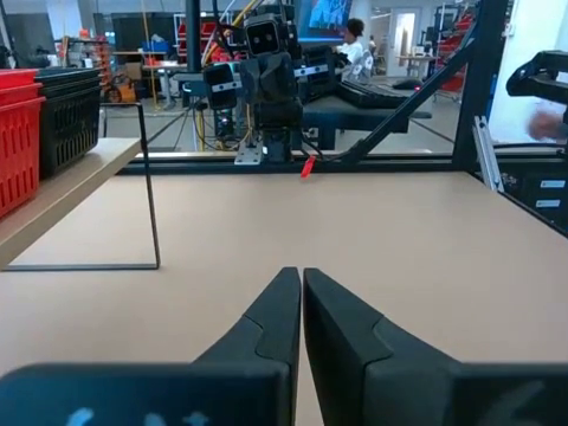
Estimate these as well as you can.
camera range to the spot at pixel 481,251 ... 46 centimetres
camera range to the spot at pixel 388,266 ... 43 centimetres
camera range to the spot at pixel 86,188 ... 30 centimetres
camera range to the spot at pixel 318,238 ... 48 centimetres
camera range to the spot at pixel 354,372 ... 6 centimetres
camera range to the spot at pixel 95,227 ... 48 centimetres
